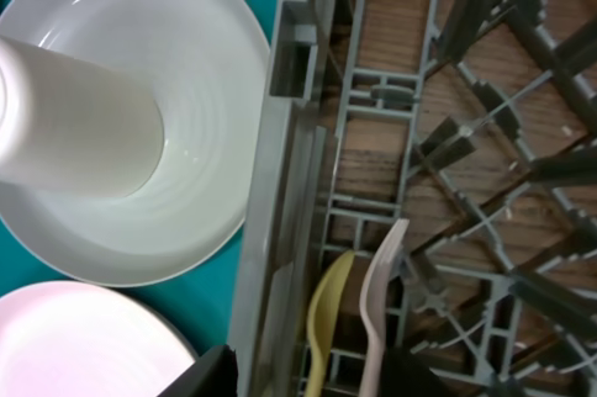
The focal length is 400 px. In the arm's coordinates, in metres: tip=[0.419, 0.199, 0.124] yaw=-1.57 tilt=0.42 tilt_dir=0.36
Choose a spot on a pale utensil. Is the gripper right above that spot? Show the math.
Pale utensil: at (326, 301)
Spot straight below the gripper: (339, 284)
Offset right in the picture ≈ -0.006 m
Offset up in the picture ≈ -0.007 m
Picture right, in the arm's axes = (cos(yaw), sin(yaw)) = (cos(-1.57), sin(-1.57)) = (0.001, -1.000)
Picture up, in the arm's axes = (-sin(yaw), cos(yaw)) = (1.000, 0.001)
Move = offset right · picture right + offset up · picture up = -0.006 · (0.001, -1.000) + (-0.007) · (1.000, 0.001) = (-0.007, 0.006) m
Target = tip + move = (0.419, 0.199) + (-0.007, 0.006) = (0.412, 0.205) m
Distance to move = √((-0.007)² + 0.006²) = 0.009 m
Lined up (within 0.02 m)? 0.009 < 0.02, so yes
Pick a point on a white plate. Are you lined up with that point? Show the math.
White plate: at (189, 47)
Spot straight below the gripper: (339, 284)
Offset right in the picture ≈ -0.089 m
Offset up in the picture ≈ 0.127 m
Picture right, in the arm's axes = (cos(yaw), sin(yaw)) = (cos(-1.57), sin(-1.57)) = (0.001, -1.000)
Picture up, in the arm's axes = (-sin(yaw), cos(yaw)) = (1.000, 0.001)
Move = offset right · picture right + offset up · picture up = -0.089 · (0.001, -1.000) + 0.127 · (1.000, 0.001) = (0.127, 0.089) m
Target = tip + move = (0.419, 0.199) + (0.127, 0.089) = (0.546, 0.288) m
Distance to move = √(0.127² + 0.089²) = 0.155 m
Lined up (within 0.02 m)? 0.155 ≥ 0.02, so no
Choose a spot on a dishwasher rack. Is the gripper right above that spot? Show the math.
Dishwasher rack: at (561, 390)
Spot straight below the gripper: (339, 284)
Offset right in the picture ≈ 0.107 m
Offset up in the picture ≈ -0.049 m
Picture right, in the arm's axes = (cos(yaw), sin(yaw)) = (cos(-1.57), sin(-1.57)) = (0.001, -1.000)
Picture up, in the arm's axes = (-sin(yaw), cos(yaw)) = (1.000, 0.001)
Move = offset right · picture right + offset up · picture up = 0.107 · (0.001, -1.000) + (-0.049) · (1.000, 0.001) = (-0.049, -0.107) m
Target = tip + move = (0.419, 0.199) + (-0.049, -0.107) = (0.370, 0.092) m
Distance to move = √((-0.049)² + (-0.107)²) = 0.118 m
Lined up (within 0.02 m)? 0.118 ≥ 0.02, so no
